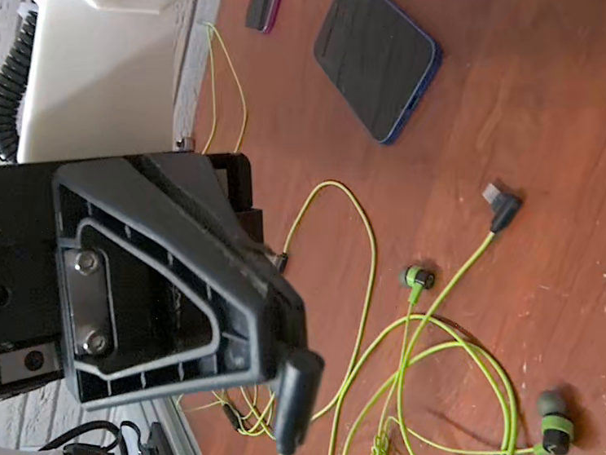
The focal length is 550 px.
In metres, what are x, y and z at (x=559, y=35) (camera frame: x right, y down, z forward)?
(0.123, -0.087, 0.285)

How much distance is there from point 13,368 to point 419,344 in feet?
0.769

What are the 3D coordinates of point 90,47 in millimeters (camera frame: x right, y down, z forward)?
(-63, -49, 158)

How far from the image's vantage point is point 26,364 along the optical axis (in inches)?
6.18

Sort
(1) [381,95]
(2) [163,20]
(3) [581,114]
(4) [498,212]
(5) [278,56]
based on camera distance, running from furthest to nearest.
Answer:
(5) [278,56], (1) [381,95], (4) [498,212], (3) [581,114], (2) [163,20]

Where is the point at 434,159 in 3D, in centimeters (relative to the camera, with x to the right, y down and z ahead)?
(7.7, -3.8, 34.6)

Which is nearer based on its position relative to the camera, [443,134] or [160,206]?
[160,206]

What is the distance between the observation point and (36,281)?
15.1 centimetres

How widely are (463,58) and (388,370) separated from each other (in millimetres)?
182

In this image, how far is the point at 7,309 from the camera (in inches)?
5.90

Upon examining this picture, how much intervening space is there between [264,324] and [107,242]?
6.1 centimetres

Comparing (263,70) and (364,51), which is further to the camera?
(263,70)

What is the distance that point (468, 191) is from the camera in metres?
0.318

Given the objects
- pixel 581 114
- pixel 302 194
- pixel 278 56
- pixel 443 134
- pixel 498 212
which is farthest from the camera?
pixel 278 56

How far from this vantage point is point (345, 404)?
1.255 ft

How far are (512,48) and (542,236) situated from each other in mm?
99

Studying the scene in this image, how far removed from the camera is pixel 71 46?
0.156 m

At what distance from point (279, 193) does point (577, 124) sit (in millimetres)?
289

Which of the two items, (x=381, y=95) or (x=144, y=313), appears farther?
(x=381, y=95)

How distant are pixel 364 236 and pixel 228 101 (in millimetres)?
340

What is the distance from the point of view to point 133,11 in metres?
0.155

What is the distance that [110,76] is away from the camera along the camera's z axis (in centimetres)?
16.5

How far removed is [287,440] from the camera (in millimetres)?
103
